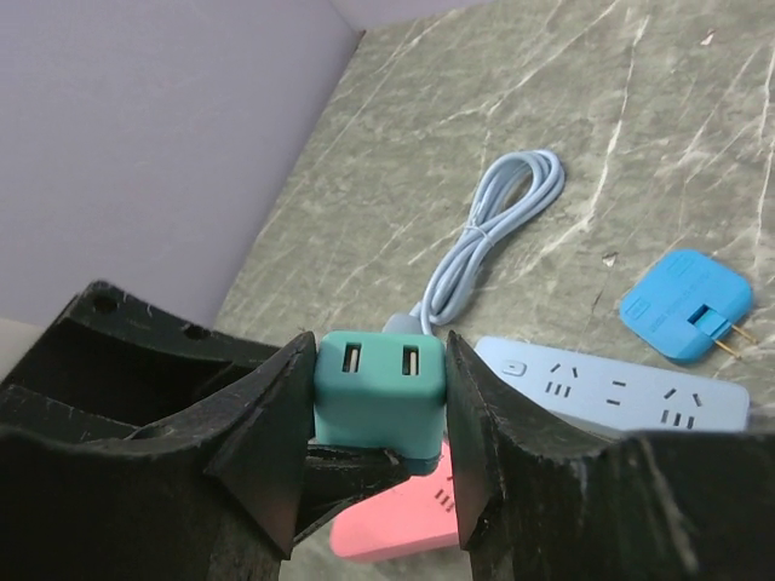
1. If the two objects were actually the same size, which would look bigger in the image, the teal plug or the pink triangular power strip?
the teal plug
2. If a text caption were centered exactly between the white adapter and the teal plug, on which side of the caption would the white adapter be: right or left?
right
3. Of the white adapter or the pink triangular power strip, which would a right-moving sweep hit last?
the white adapter
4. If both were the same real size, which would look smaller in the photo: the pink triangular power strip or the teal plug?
the pink triangular power strip
